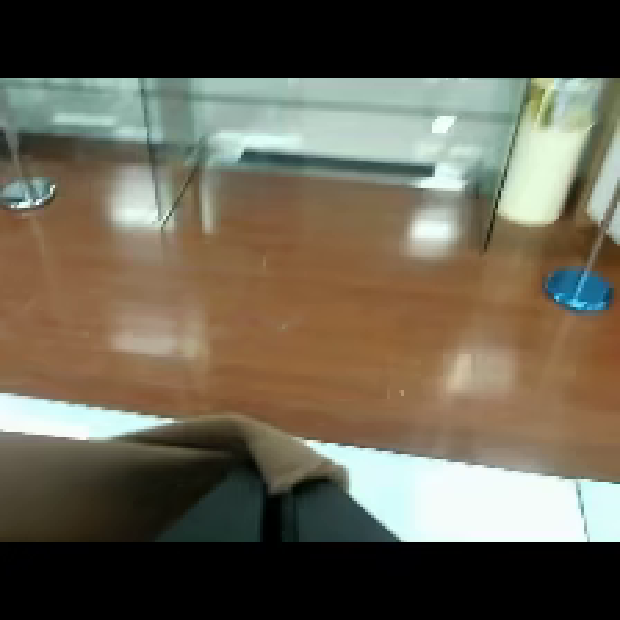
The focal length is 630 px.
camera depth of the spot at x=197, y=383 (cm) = 97
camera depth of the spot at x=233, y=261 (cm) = 119
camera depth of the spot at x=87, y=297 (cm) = 112
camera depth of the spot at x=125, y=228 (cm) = 128
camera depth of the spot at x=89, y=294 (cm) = 113
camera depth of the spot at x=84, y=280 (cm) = 116
